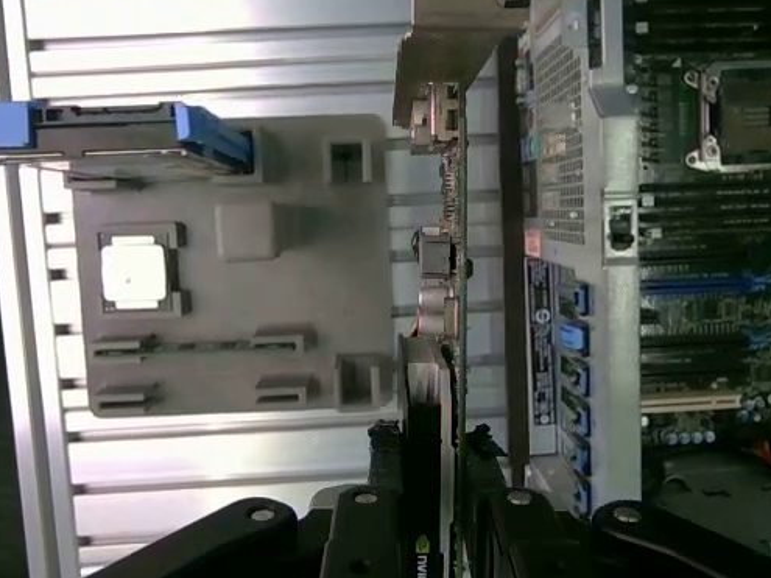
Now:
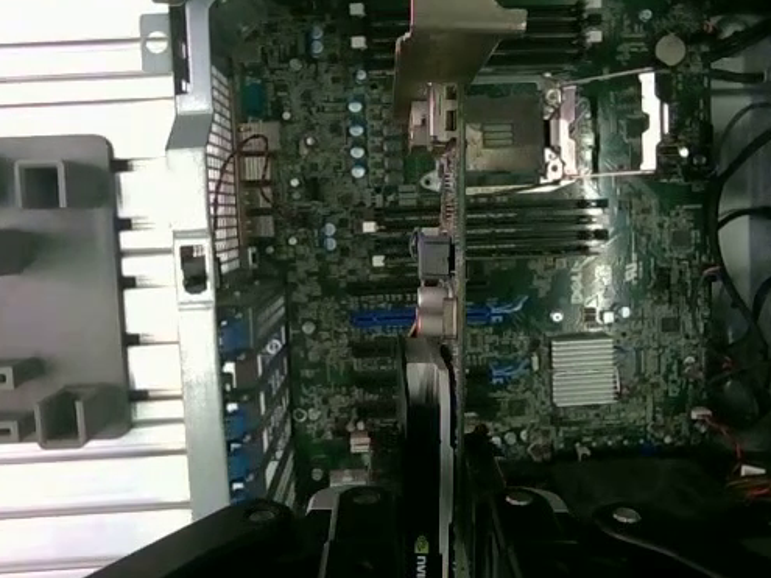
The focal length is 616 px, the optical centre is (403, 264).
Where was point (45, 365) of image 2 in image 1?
[318, 335]
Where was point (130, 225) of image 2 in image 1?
[399, 201]
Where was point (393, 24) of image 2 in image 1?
[666, 11]
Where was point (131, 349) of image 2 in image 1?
[395, 320]
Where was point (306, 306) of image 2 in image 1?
hidden
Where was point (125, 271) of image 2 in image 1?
[392, 246]
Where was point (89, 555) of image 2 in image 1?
hidden
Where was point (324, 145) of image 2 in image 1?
hidden
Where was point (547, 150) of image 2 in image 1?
out of view
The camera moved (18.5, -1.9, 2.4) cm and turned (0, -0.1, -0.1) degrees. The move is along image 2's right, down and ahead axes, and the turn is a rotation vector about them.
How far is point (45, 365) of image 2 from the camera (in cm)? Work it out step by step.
In image 1: (318, 335)
Lens distortion: small
Corrected for the turn = (318, 335) rotated by (0, 0.1, 0.1) degrees = (319, 335)
Parallax in x = 319 - 45 = 274 px
Pixels from centre = 319 - 403 = -84 px
Depth = (focal length * move right - pixels from centre * move ahead) / parallax = (616 * 18.5 - (-84) * 2.4) / 274 = (11396 - (-201.6)) / 274 = 11597.6 / 274 = 42.3 cm
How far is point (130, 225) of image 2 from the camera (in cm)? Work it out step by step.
In image 1: (399, 201)
Lens distortion: small
Corrected for the turn = (399, 201) rotated by (0, 0.1, 0.1) degrees = (400, 201)
Parallax in x = 400 - 130 = 270 px
Pixels from centre = 400 - 403 = -3 px
Depth = (focal length * move right - pixels from centre * move ahead) / parallax = (616 * 18.5 - (-3) * 2.4) / 270 = (11396 - (-7.2)) / 270 = 11403.2 / 270 = 42.2 cm
